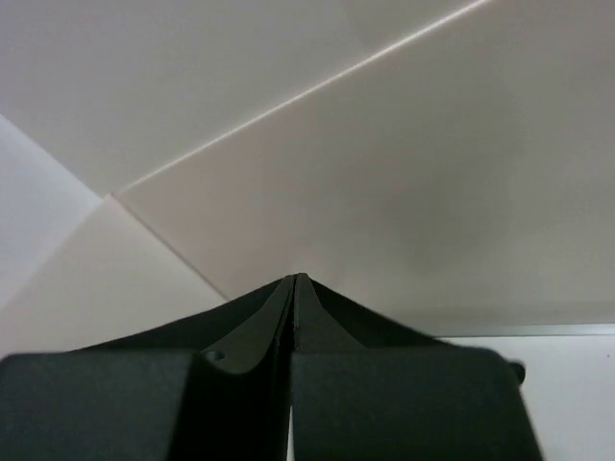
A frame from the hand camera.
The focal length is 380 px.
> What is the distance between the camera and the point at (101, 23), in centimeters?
52.3
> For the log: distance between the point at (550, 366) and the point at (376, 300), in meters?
0.324
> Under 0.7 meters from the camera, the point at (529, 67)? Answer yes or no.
yes
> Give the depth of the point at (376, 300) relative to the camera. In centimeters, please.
79.9
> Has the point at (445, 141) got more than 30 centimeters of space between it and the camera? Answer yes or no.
yes
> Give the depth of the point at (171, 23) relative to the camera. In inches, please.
19.1
